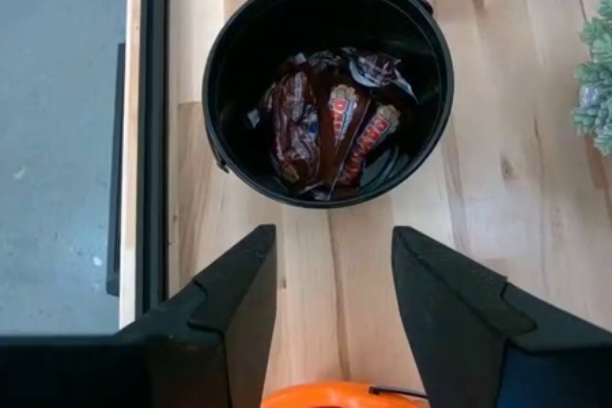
The camera sees the black bucket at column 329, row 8 at a depth of 0.294 m.
In image space, the end effector points at the black bucket after moving up.
